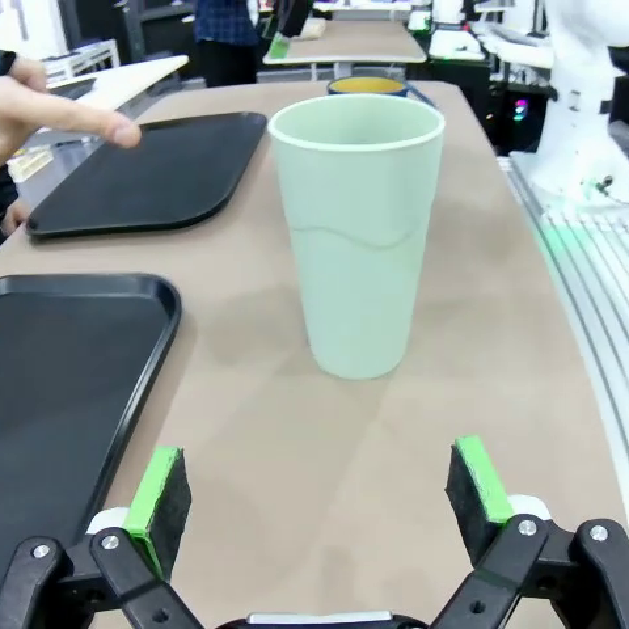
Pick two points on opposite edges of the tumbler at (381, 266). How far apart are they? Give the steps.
Physical span ≈ 16.7 cm
Edge pixels: (350, 95), (399, 362)
Span in pixels = √((399 - 350)² + (362 - 95)²) = 271 px
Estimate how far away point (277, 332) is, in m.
0.339
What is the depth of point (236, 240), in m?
0.434
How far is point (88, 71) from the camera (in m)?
3.407
